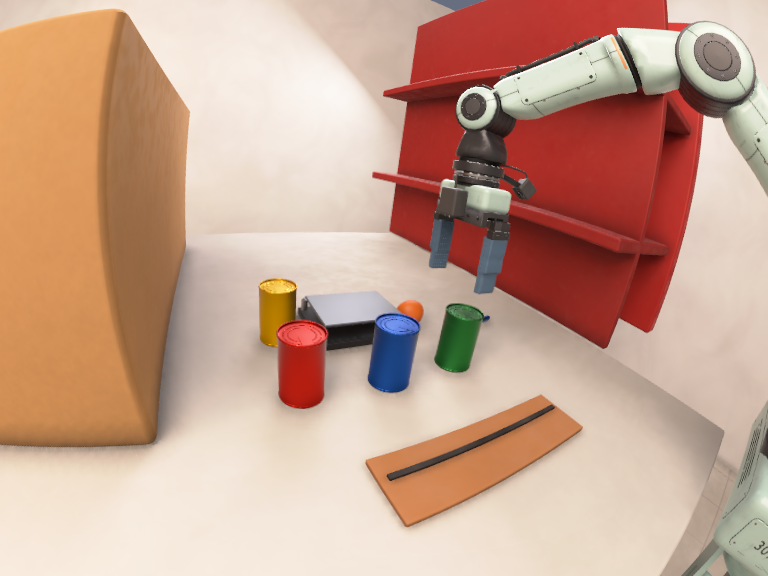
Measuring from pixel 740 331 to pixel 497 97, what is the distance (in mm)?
1871

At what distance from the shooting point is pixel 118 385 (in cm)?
24.8

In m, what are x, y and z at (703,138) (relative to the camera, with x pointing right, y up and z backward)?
(1.710, 0.800, -1.114)

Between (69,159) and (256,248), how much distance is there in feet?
2.78

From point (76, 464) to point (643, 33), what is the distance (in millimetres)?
749

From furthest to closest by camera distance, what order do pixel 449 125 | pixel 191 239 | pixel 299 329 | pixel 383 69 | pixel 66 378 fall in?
pixel 383 69, pixel 449 125, pixel 191 239, pixel 299 329, pixel 66 378

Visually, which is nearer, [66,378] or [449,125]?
[66,378]

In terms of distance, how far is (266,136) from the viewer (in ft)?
7.06

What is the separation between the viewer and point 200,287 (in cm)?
68.2

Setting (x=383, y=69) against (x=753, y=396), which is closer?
(x=753, y=396)

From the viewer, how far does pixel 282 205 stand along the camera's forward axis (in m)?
2.41

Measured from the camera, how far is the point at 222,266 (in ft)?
2.69

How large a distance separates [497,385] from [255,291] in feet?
1.72

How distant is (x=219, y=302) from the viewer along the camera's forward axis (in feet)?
2.07

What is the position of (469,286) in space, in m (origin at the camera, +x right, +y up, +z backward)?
(0.238, 0.004, -0.925)

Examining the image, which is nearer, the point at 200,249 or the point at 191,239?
the point at 200,249

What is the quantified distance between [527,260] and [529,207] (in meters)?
0.17

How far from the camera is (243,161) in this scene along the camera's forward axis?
2149mm

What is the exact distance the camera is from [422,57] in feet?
3.82

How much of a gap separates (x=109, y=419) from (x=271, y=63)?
8.076 ft

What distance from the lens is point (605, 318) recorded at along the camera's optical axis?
65.4 centimetres

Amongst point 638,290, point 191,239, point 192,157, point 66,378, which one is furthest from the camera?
point 192,157

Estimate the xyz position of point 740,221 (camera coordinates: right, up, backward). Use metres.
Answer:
(1.798, 0.335, -1.009)
